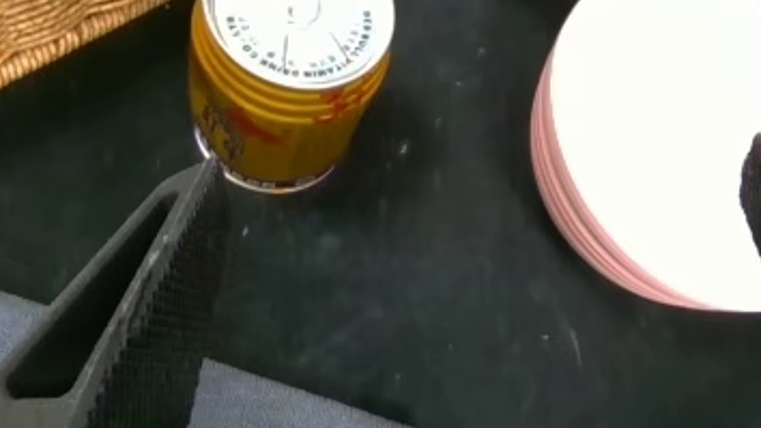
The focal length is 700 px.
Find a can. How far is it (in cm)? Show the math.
Position in the image: (293, 26)
Endpoints: (193, 44), (386, 72)
Apparent span = √((386 - 193)² + (72 - 44)²) = 195 px
True span ≈ 6.1 cm
Distance from the camera = focal length × true span / apparent span = 700 × 6.1 / 195 = 21.9 cm
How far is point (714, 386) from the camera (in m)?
0.315
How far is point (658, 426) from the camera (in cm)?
30.0
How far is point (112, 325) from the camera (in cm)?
7.8
